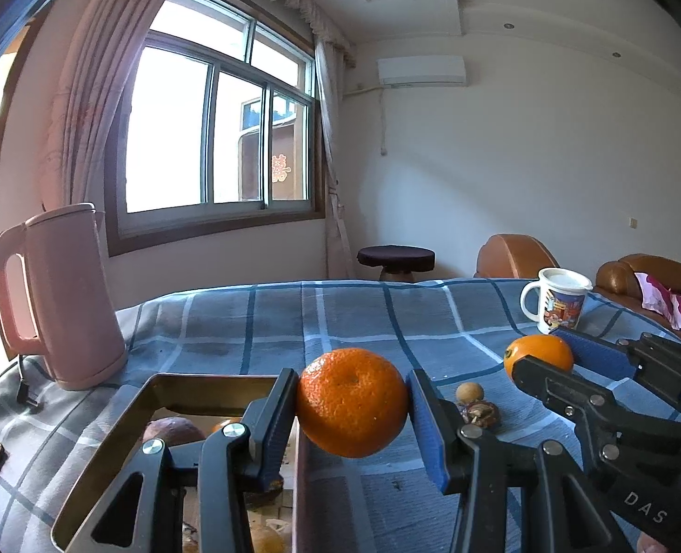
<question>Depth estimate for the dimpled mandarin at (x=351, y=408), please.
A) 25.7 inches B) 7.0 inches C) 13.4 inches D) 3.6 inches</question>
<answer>D</answer>
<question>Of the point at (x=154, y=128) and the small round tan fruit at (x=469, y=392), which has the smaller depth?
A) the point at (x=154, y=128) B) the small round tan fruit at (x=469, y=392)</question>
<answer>B</answer>
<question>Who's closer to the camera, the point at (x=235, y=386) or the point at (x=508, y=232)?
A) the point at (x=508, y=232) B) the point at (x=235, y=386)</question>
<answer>B</answer>
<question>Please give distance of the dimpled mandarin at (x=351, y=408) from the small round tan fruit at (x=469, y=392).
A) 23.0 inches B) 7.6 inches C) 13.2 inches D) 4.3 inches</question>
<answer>B</answer>
